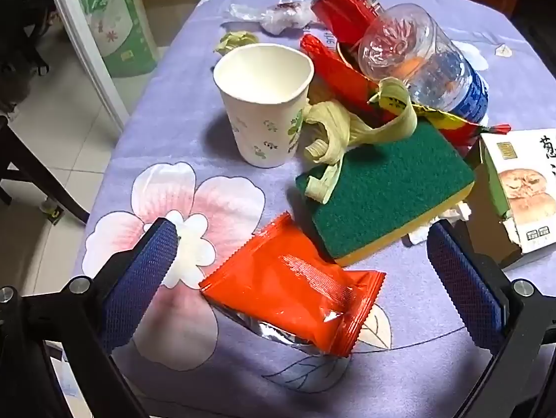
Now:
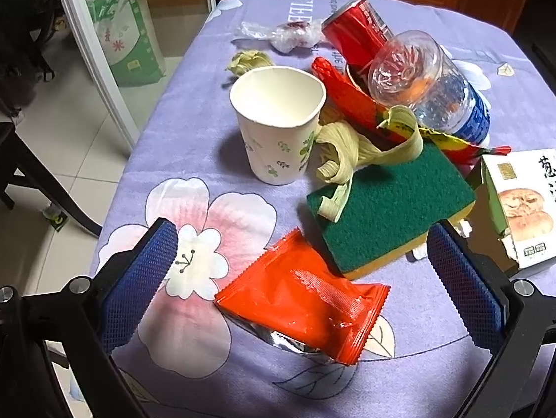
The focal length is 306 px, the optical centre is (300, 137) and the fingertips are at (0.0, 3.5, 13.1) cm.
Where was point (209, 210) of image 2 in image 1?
[196, 195]
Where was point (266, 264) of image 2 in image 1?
[253, 250]
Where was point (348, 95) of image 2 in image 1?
[338, 73]
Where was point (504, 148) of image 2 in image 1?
[503, 126]
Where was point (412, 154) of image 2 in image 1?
[405, 130]
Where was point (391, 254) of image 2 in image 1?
[385, 238]
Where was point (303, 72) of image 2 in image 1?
[290, 49]
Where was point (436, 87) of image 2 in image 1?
[430, 62]
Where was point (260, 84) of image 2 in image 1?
[245, 62]
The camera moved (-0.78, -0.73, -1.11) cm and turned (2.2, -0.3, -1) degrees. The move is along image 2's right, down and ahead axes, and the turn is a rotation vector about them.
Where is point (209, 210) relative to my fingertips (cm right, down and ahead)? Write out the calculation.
In image 1: (196, 195)
Lens distortion: too large to triangulate
Estimated depth ~ 24.8 cm
Right of the camera ~ -7.7 cm
Down from the camera ~ 6.2 cm
From the fingertips = (right, down, depth) - fingertips = (-7.7, 6.2, 24.8) - (0.0, 3.5, 13.1) = (-7.7, 2.7, 11.7) cm
Between the fingers? no
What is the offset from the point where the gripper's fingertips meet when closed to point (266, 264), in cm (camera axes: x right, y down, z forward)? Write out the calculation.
In image 1: (253, 250)
Lens distortion: small
Without the rotation = (253, 250) rotated by (-2.2, 0.3, 1) degrees = (252, 263)
Shift in x = 252 - 266 = -14 px
Pixels from centre = 252 - 300 = -48 px
Depth = (focal length * move right - pixels from centre * move ahead) / shift = (306 * (-0.78) - (-48) * (-1.11)) / (-14) = (-238.68 - 53.28) / (-14) = -291.96 / (-14) = 20.9 cm
Right of the camera ~ -2.4 cm
Down from the camera ~ 9.2 cm
From the fingertips = (right, down, depth) - fingertips = (-2.4, 9.2, 20.9) - (0.0, 3.5, 13.1) = (-2.4, 5.7, 7.8) cm
Between the fingers? no
